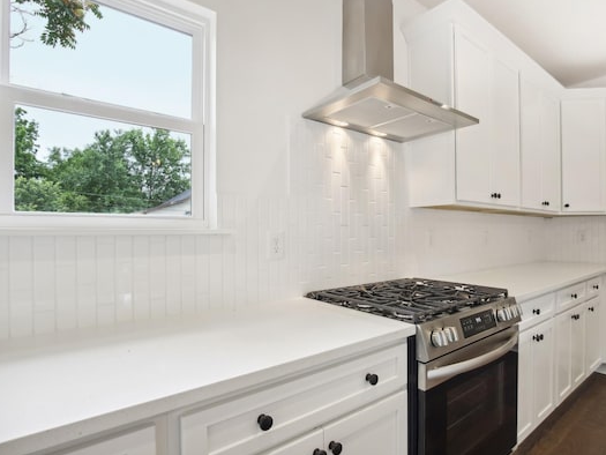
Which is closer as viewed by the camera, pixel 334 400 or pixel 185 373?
pixel 185 373

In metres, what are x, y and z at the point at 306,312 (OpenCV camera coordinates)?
(0.02, 0.35, 1.49)

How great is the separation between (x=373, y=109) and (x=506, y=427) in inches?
64.0

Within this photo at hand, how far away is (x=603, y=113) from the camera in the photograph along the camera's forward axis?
311 centimetres

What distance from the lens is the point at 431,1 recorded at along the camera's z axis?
7.83 feet

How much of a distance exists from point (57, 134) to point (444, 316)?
1550 mm

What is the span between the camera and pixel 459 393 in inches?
55.1

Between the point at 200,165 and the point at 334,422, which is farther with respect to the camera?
the point at 200,165

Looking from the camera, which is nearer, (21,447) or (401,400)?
(21,447)

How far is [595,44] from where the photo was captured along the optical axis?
2842 millimetres

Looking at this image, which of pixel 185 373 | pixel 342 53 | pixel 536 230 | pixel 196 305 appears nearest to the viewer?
pixel 185 373

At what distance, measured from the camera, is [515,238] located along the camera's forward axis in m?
3.29

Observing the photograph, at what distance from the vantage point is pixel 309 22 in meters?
1.84

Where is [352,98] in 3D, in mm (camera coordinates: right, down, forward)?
(215, -551, 1534)

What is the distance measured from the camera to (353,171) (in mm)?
2011

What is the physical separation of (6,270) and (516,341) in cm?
205

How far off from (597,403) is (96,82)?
355 centimetres

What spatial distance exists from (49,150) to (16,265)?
1.29 ft

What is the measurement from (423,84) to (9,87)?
1.99 meters

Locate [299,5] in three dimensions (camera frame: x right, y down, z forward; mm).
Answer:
(-14, -1111, 1800)

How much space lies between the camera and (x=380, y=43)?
184cm

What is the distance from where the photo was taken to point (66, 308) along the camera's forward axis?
48.3 inches

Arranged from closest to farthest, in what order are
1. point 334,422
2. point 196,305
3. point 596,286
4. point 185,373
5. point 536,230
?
point 185,373 < point 334,422 < point 196,305 < point 596,286 < point 536,230
